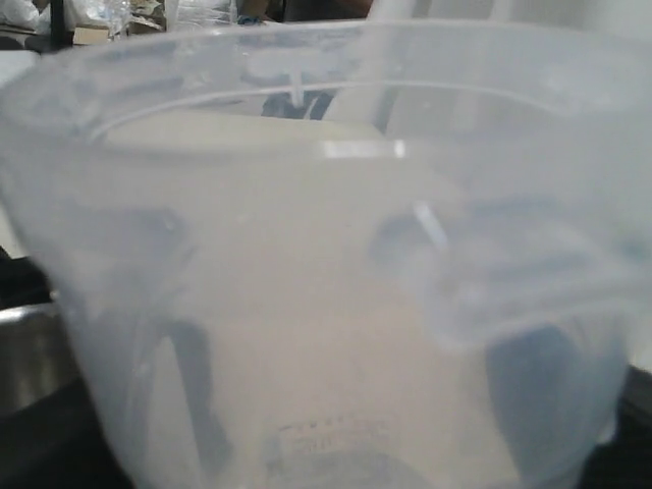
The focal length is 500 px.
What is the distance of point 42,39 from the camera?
296.5 centimetres

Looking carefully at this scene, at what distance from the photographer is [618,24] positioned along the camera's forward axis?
0.39 m

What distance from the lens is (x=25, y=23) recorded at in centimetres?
297.0
